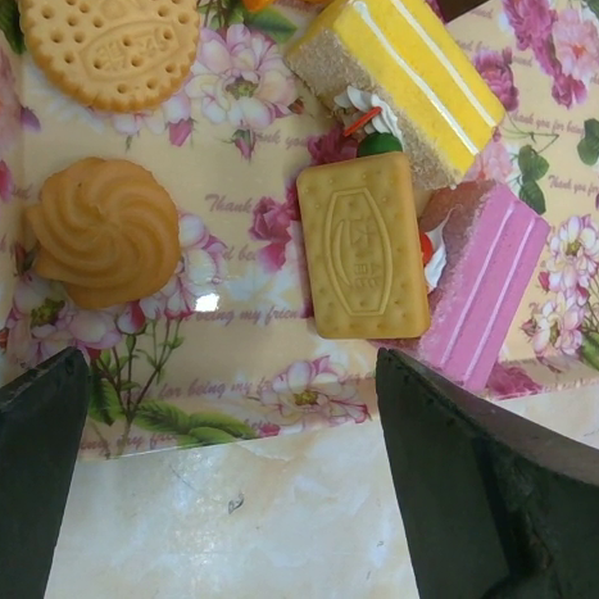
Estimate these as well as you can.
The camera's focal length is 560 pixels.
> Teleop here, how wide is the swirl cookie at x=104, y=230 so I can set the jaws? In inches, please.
1.6 in.
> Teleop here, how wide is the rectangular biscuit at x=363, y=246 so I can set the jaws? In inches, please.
1.4 in.
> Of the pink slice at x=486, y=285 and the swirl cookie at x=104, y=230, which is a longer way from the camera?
The pink slice.
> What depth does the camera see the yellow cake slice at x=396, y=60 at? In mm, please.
162 mm.
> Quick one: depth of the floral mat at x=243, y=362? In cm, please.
17.9 cm.
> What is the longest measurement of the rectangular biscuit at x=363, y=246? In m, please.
0.056 m.
